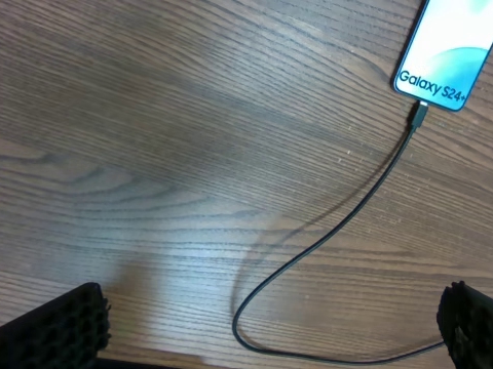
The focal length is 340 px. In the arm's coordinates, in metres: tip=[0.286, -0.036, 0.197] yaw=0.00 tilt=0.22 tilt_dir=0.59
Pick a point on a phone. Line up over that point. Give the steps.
Phone: pixel (461, 24)
Spot straight below the gripper: (222, 146)
Error right in the image ≈ 0.200 m
Error up in the image ≈ 0.102 m
Image right, in the arm's axes = (cos(yaw), sin(yaw)) = (cos(0.00), sin(0.00)) = (1.000, 0.000)
Image up, in the arm's axes = (-sin(yaw), cos(yaw)) = (0.000, 1.000)
Move = error right × image right + error up × image up = 0.200 × (1.000, 0.000) + 0.102 × (0.000, 1.000) = (0.200, 0.102) m
Target = tip + move = (0.286, -0.036) + (0.200, 0.102) = (0.486, 0.066) m
Length of the move = √(0.200² + 0.102²) = 0.225 m
Lined up already (within 0.02 m)? 0.225 ≥ 0.02, so no
